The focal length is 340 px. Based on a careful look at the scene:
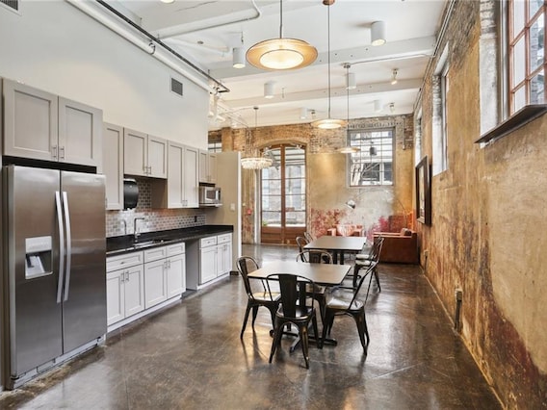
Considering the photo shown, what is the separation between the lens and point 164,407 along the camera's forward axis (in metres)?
2.51

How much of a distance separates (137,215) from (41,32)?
2.65 metres

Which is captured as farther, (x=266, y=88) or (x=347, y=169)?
(x=347, y=169)

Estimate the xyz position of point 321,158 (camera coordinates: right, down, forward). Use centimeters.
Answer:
(150, -148, 1089)

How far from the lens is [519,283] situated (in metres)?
2.30

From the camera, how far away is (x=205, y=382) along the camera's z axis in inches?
113

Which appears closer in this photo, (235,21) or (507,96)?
(507,96)

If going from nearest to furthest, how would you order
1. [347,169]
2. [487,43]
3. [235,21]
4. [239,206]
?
1. [487,43]
2. [235,21]
3. [239,206]
4. [347,169]

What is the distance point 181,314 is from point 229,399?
2193 mm

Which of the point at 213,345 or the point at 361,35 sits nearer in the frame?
the point at 213,345

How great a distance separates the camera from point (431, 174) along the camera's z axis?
248 inches

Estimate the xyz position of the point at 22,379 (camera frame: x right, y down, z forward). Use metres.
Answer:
(-2.09, 1.46, 2.79)

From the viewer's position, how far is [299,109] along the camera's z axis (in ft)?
31.3

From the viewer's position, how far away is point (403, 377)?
2971 mm

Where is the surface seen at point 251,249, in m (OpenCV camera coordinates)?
(-0.67, 1.36, 10.38)

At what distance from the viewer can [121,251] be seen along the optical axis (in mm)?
3946

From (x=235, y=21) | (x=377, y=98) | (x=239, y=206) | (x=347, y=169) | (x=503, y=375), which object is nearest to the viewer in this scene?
(x=503, y=375)

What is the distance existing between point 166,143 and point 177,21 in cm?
175

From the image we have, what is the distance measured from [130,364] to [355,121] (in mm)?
9313

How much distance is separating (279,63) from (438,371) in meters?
3.16

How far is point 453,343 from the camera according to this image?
3.70 m

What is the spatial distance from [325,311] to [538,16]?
2.93 metres

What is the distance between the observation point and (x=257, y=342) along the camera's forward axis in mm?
3688
